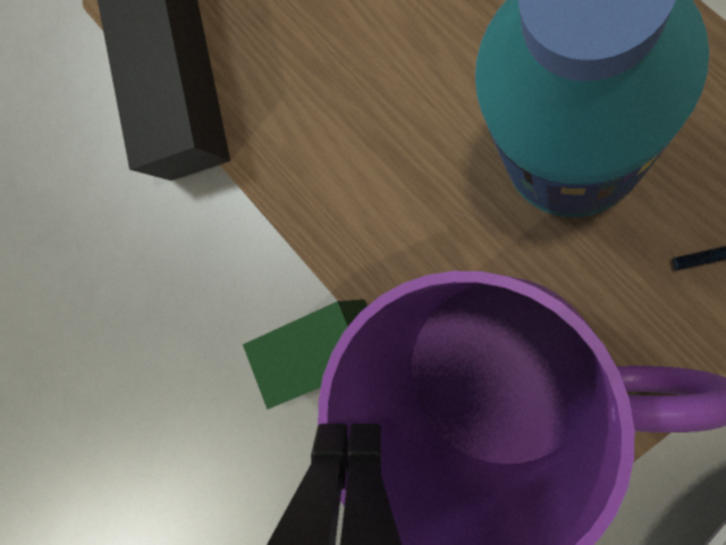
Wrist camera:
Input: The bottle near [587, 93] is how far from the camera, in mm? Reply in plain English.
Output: About 138 mm from the camera.
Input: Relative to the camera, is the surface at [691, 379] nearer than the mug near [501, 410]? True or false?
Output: true
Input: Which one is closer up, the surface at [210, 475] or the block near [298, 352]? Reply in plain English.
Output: The closer one is the block near [298, 352].
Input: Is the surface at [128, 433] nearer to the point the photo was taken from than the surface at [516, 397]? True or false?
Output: false
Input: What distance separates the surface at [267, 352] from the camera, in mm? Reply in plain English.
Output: It's 265 mm away.
